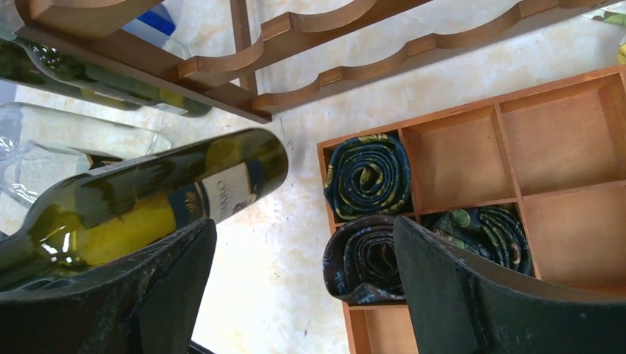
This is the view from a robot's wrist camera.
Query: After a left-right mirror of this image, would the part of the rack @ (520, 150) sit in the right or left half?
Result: left
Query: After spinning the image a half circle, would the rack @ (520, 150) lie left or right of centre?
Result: left
